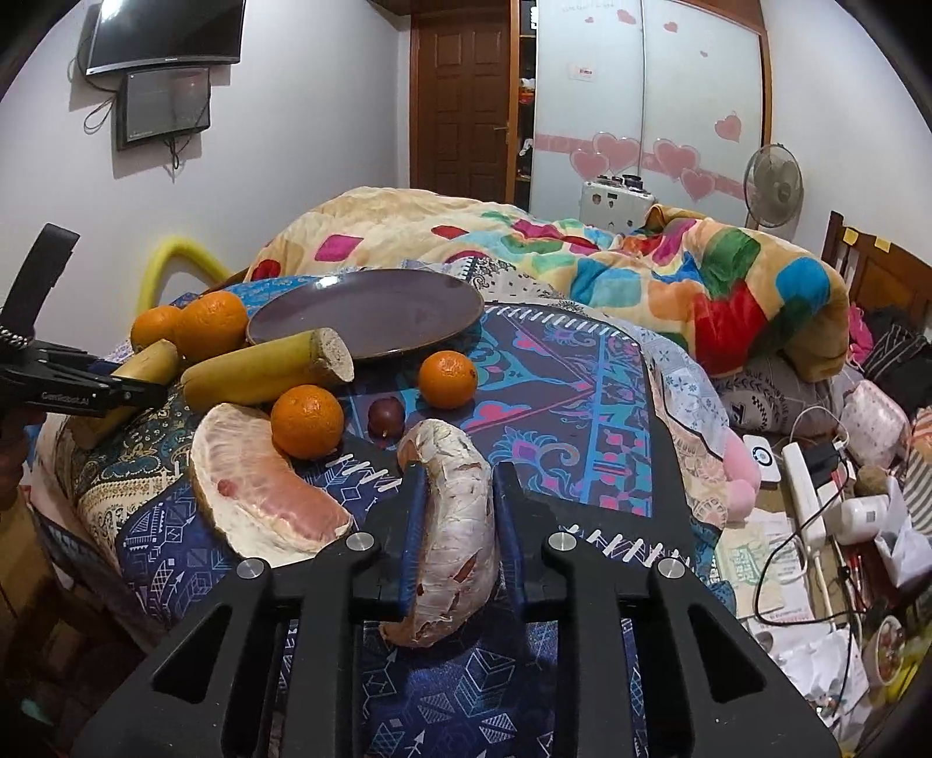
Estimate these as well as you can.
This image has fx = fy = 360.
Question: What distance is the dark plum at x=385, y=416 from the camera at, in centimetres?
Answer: Approximately 18.2 cm.

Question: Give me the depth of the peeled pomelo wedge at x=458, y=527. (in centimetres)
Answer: Close to 9.6 cm.

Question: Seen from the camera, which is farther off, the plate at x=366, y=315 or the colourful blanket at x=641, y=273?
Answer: The colourful blanket is the more distant one.

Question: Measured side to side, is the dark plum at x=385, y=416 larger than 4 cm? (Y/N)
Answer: N.

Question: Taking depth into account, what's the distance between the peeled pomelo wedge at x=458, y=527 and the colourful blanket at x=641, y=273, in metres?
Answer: Roughly 0.612 m.

